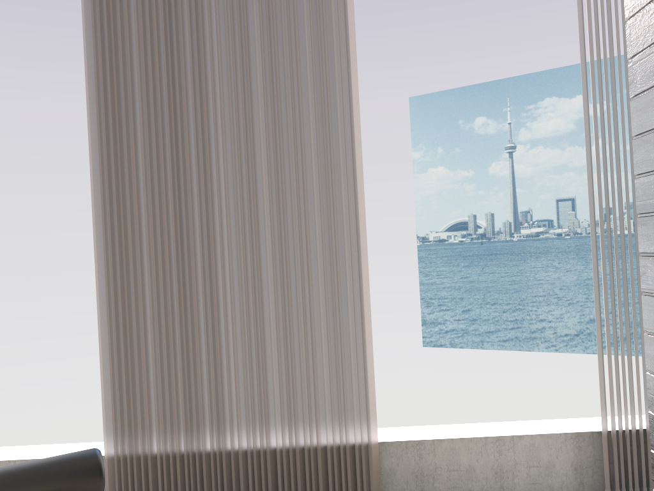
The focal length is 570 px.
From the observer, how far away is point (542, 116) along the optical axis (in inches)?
1165

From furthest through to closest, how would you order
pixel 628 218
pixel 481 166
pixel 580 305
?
pixel 481 166
pixel 580 305
pixel 628 218

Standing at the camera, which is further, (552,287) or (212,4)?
(552,287)

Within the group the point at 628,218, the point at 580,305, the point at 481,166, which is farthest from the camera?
the point at 481,166

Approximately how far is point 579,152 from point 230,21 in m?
29.7

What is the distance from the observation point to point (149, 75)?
2350 millimetres

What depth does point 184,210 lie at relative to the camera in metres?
2.33

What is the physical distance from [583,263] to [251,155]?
29.6 meters

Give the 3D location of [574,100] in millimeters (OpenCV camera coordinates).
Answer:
(12573, -7349, 28774)

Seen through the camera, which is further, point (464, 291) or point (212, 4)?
point (464, 291)

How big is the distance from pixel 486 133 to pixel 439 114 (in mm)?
3028

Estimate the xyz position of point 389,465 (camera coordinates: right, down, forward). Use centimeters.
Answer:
(26, 92, 238)

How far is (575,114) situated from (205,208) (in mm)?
30236

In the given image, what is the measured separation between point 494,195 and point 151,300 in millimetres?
30412

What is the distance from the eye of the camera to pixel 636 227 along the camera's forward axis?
2.30 meters

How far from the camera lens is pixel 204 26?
2.34 m

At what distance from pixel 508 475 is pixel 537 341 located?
29.7 meters

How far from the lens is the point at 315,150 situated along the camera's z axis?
2338mm

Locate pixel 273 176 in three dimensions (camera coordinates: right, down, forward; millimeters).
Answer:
(-220, -284, 2342)

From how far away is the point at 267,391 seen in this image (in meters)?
2.32

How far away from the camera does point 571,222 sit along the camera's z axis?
1141 inches

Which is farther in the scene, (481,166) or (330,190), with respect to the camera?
(481,166)

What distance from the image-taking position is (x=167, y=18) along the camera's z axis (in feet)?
7.65
